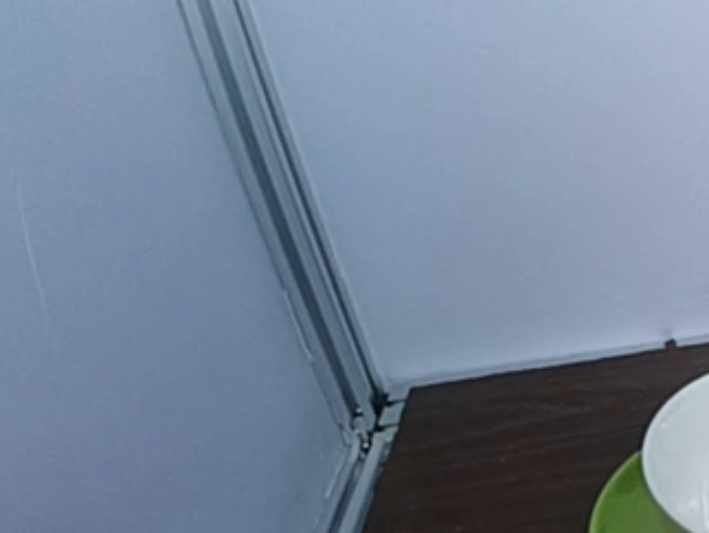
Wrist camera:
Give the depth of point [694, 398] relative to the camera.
27 centimeters
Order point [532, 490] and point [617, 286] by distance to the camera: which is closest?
point [532, 490]
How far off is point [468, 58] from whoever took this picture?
44 centimeters
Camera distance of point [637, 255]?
46 centimeters
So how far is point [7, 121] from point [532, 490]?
30 centimeters
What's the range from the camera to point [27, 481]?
25 centimeters
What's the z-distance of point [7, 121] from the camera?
28 centimeters
